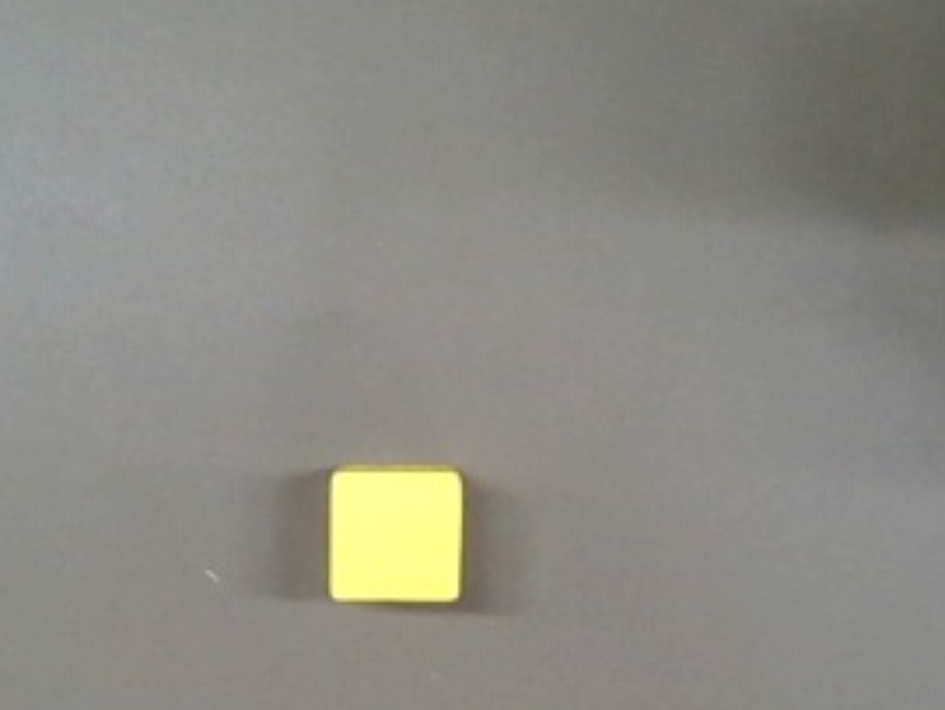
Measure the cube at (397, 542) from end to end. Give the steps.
Actual span: about 5.1 cm
Edge pixels: (397, 466), (397, 599)
Span in pixels = 599 - 466 = 133 px
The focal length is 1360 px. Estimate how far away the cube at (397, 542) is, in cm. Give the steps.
Depth = focal length * actual span / span in pixels = 1360 * 5.1 / 133 = 52.2 cm
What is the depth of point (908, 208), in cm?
55.0
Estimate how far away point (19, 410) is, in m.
0.564
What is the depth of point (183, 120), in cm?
54.9
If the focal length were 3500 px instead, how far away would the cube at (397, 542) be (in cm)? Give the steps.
Depth = focal length * actual span / span in pixels = 3500 * 5.1 / 133 = 134.2 cm
